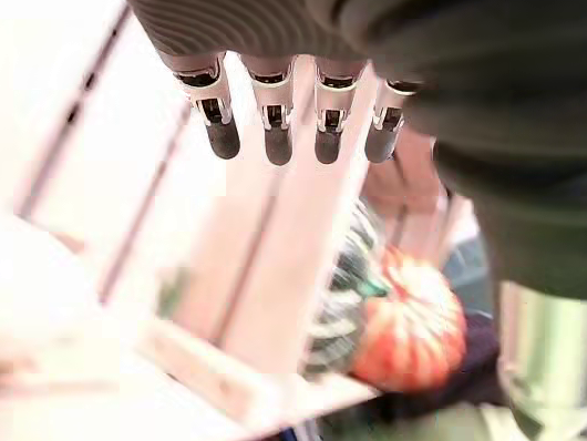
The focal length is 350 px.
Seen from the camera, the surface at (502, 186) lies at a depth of 72 mm.
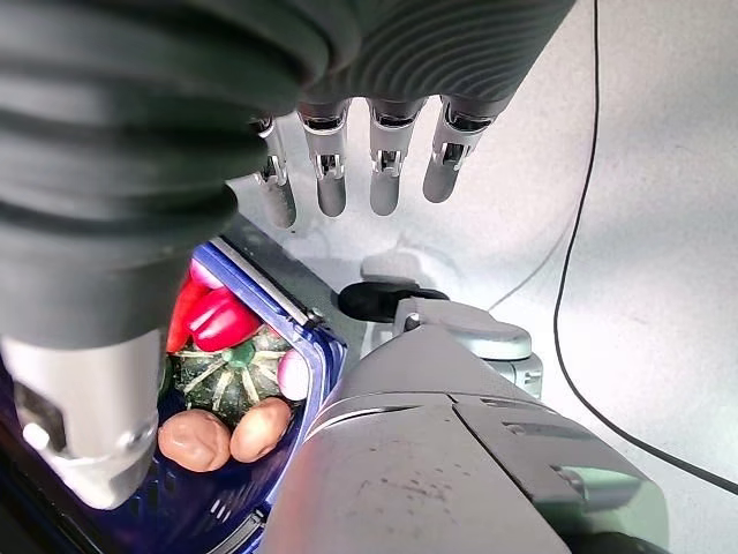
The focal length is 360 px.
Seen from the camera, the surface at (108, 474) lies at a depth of 81 mm.
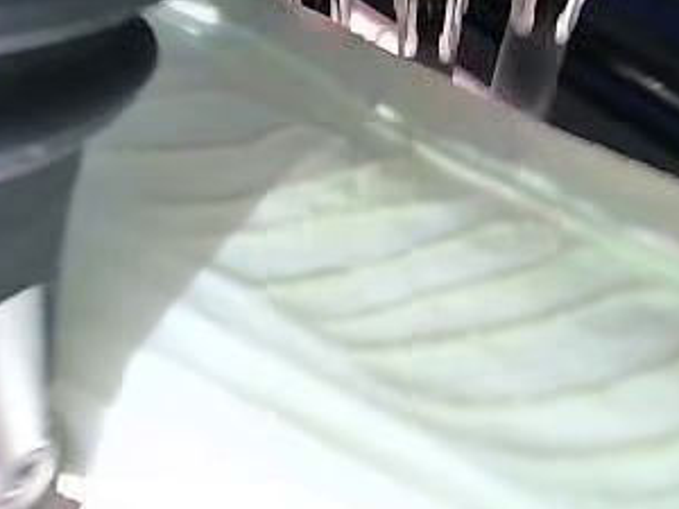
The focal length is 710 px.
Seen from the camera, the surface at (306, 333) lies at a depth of 91 mm.
